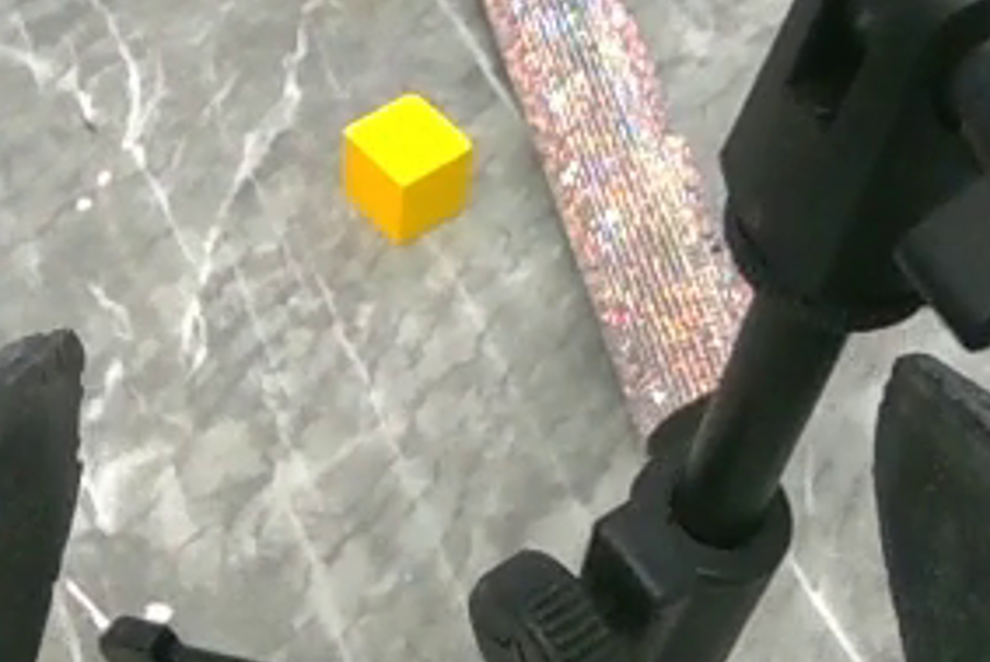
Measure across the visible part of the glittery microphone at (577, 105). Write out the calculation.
Physical span ≈ 3.6 cm
Edge pixels: (528, 126), (655, 74)
Span in the image = √((655 − 528)² + (126 − 74)²) = 137 px
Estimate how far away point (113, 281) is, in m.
0.385
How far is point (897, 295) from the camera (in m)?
0.130
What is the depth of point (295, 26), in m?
0.458
